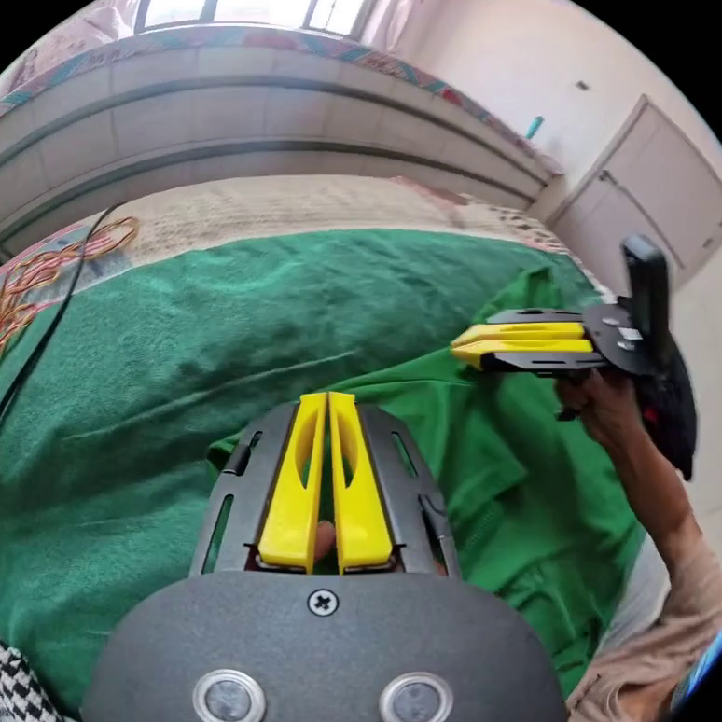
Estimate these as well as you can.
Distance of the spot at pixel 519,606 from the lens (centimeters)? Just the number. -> 20.6
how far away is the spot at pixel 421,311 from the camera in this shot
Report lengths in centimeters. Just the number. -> 40.8
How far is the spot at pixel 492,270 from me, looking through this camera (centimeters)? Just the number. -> 57.7
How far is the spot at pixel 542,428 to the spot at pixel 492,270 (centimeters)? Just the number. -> 38.2
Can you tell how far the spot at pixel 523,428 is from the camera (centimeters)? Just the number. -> 34.8
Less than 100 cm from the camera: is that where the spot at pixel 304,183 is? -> Yes
